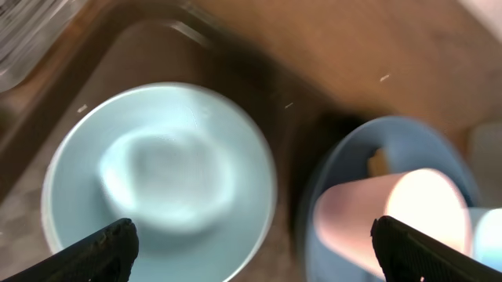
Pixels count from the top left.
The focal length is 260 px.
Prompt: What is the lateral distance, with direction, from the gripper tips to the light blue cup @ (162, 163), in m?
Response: left by 0.064 metres

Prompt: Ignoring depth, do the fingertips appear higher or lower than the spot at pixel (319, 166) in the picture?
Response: lower

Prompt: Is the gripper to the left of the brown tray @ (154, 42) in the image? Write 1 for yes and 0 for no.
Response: 0

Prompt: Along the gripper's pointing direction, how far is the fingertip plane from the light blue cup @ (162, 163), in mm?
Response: ~85 millimetres

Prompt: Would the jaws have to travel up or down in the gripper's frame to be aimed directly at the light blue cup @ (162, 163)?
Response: down

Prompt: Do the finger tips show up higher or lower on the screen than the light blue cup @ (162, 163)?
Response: lower

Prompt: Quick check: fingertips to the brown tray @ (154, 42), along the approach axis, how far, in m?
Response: ~0.135 metres

